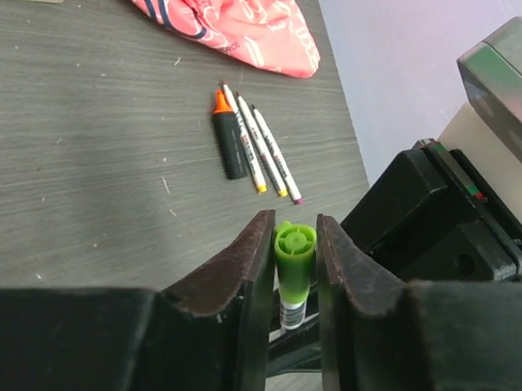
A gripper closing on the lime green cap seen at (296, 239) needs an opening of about 1 centimetre.
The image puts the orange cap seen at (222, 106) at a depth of 45 centimetres.
